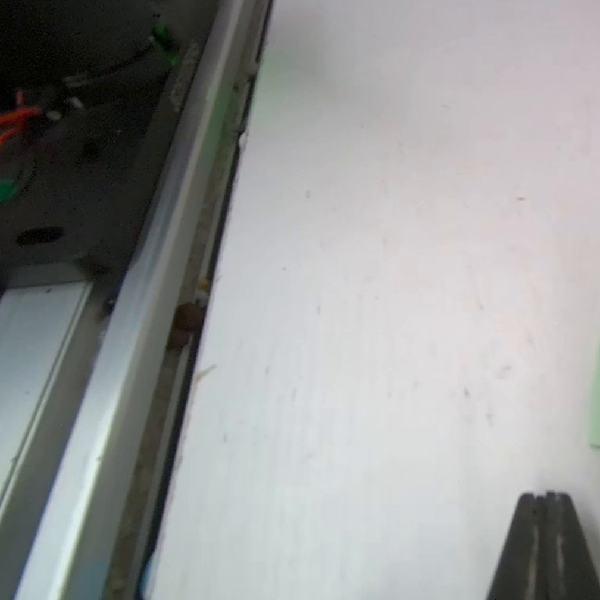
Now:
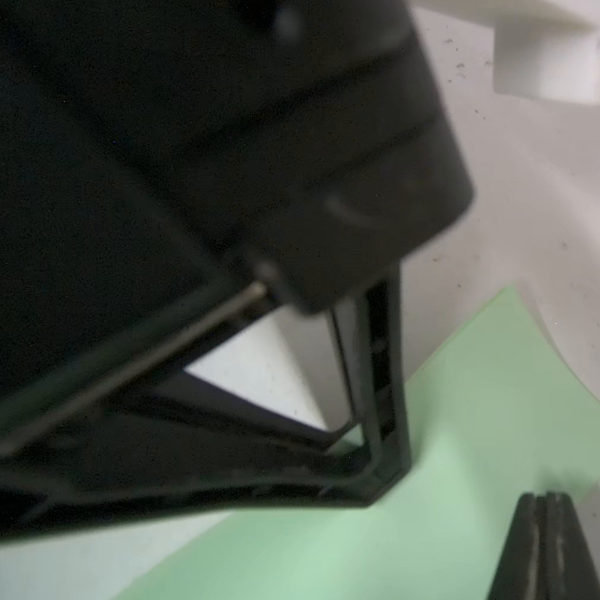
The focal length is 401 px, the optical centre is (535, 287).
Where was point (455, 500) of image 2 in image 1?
out of view
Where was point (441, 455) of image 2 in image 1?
out of view
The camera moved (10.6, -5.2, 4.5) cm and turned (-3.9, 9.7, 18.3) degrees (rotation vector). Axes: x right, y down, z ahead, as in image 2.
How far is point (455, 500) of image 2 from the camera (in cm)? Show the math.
In image 1: out of view, so can't triangulate
Depth ≈ 10.5 cm
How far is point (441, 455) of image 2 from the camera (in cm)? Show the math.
In image 1: out of view, so can't triangulate
Depth ≈ 11.1 cm
